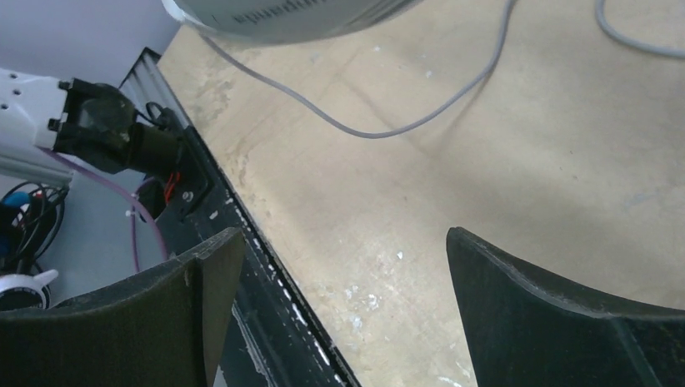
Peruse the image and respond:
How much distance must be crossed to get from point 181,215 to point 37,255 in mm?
409

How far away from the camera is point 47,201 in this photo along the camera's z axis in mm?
674

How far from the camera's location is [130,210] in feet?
1.768

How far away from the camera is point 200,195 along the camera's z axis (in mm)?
457

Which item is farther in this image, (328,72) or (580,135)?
(328,72)

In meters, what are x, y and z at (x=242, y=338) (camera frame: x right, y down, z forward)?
(-0.100, 0.145, 0.361)

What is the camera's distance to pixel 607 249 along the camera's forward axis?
8.77 inches

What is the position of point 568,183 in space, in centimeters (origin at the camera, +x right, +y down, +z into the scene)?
(15.5, -0.7, 24.4)

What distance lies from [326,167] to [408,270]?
0.137 meters

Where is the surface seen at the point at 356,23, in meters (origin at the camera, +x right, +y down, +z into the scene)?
(0.005, -0.056, 0.120)

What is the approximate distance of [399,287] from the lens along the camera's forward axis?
29.3 cm

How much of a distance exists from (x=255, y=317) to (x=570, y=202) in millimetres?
297

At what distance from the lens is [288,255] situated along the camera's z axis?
366mm

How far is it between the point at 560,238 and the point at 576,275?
0.025m

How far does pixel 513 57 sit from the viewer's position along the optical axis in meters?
0.288

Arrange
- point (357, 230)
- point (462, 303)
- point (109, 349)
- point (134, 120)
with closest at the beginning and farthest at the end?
point (109, 349) → point (462, 303) → point (357, 230) → point (134, 120)

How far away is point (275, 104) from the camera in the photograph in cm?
43.8

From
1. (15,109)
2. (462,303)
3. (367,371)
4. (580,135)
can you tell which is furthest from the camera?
(15,109)

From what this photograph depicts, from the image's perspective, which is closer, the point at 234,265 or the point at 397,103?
the point at 234,265

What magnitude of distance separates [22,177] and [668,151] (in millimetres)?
906

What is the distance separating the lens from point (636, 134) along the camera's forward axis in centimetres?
22.9

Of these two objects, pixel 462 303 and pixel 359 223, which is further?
pixel 359 223

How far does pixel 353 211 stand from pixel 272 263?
10.8 cm
